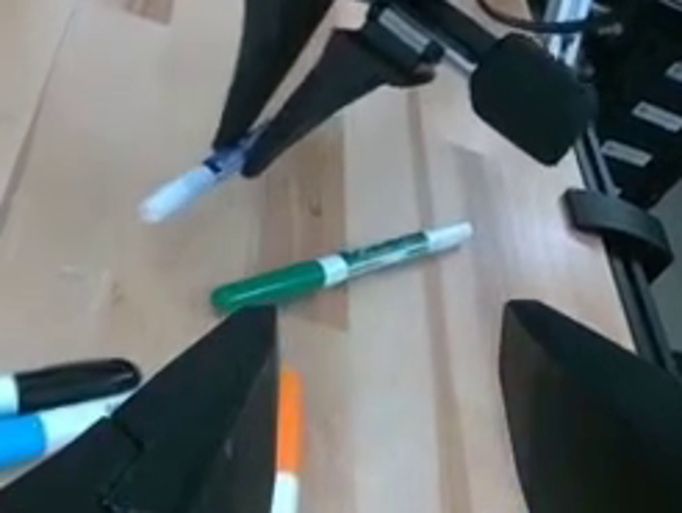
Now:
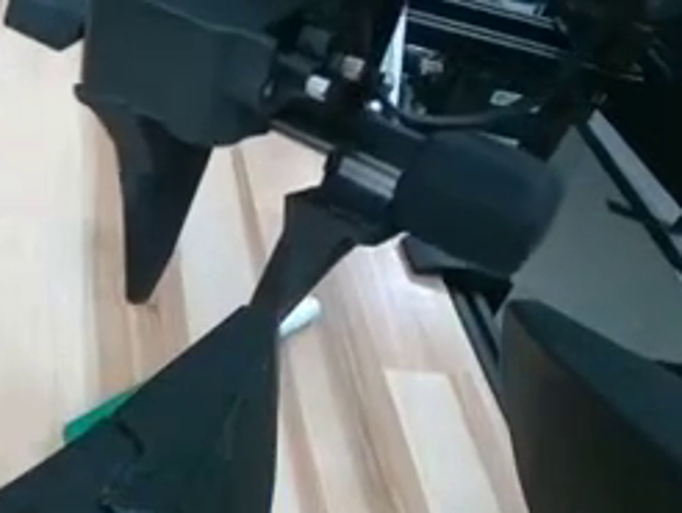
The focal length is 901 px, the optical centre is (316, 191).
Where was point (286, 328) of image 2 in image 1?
[434, 247]
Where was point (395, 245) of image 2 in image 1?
[557, 197]
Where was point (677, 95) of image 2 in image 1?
out of view
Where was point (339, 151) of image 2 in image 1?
moved
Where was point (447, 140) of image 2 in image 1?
moved
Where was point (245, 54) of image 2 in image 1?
moved
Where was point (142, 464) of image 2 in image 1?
on the gripper
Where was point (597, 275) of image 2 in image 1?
out of view
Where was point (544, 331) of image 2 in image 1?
on the gripper
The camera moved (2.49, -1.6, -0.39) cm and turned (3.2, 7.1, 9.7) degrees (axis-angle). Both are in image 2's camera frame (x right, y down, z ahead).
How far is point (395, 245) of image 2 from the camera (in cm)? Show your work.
Match in image 1: (557, 197)
Lens distortion: small
Without the rotation = (557, 197) rotated by (-3.2, -7.1, -9.7) degrees = (443, 216)
Disparity in x = 443 - 395 = 48 px
Pixels from centre = 443 - 316 = 127 px
Depth = (focal length × move right - pixels from centre × move ahead) / disparity = (901 × 2.49 - 127 × (-0.39)) / 48 = (2243.49 - (-49.53)) / 48 = 2293.02 / 48 = 47.8 cm
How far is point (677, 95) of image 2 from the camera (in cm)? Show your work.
Match in image 1: out of view, so can't triangulate
Depth ≈ 252.7 cm
